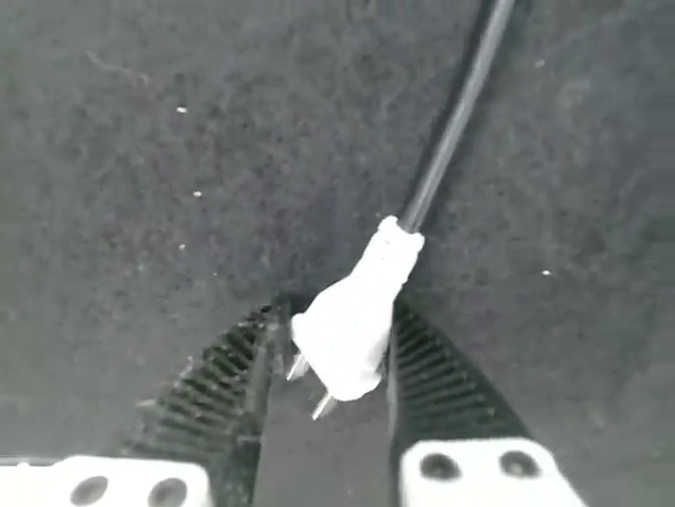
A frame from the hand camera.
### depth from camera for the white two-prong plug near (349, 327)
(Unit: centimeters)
Measured from the camera, the white two-prong plug near (349, 327) is 11.1 centimeters away.

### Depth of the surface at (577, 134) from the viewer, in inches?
From the viewpoint of this photo, the surface at (577, 134) is 3.7 inches away.

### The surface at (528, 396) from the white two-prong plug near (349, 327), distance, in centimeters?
Straight-line distance, the surface at (528, 396) to the white two-prong plug near (349, 327): 6.0 centimeters.

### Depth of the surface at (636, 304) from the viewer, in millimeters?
Looking through the camera, the surface at (636, 304) is about 114 millimeters away.

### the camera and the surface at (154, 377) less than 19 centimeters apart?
Yes

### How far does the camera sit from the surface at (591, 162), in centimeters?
Seen from the camera, the surface at (591, 162) lies at a depth of 9.8 centimeters.

